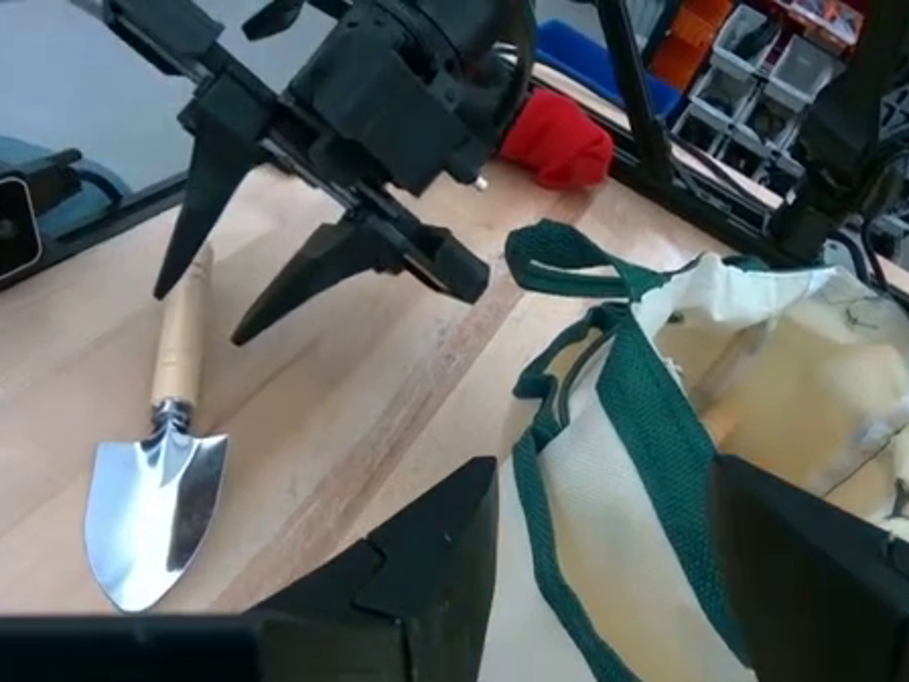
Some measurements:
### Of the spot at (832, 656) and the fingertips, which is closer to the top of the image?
The fingertips are nearer the top of the image than the spot at (832, 656).

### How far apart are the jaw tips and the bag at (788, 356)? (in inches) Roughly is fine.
roughly 8 inches

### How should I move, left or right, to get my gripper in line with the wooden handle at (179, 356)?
Looks like left.

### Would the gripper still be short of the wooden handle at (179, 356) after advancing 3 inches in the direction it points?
yep

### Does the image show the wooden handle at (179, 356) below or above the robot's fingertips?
In the image, the wooden handle at (179, 356) is above the robot's fingertips.

